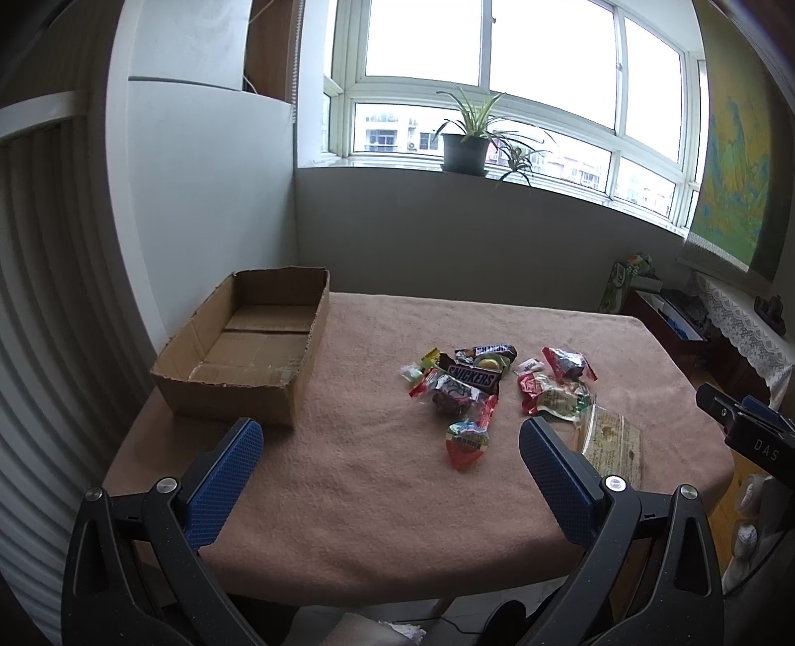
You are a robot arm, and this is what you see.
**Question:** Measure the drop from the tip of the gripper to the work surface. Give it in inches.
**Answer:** 5.6 in

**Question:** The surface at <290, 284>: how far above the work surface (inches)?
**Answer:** 1.5 in

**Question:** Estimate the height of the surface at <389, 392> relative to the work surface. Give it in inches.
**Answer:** 0.0 in

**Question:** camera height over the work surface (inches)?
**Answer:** 9.7 in

